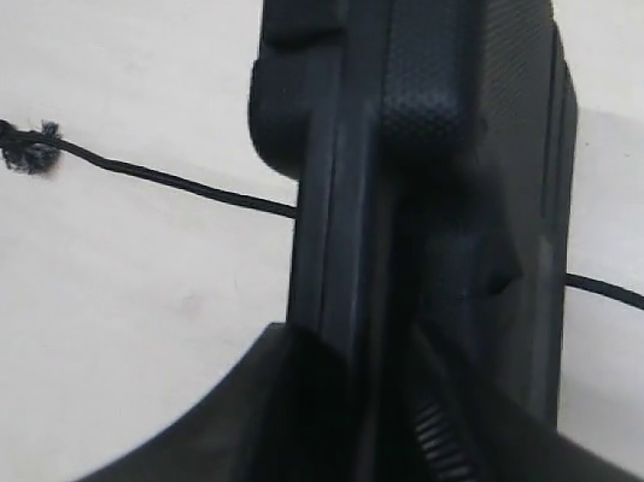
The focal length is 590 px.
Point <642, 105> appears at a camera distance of 283 millimetres.
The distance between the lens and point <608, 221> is 285 millimetres.
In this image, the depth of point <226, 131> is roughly 360 millimetres.
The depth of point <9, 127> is 416 millimetres.
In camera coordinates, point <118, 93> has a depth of 391 millimetres.
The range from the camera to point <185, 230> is 364 millimetres.
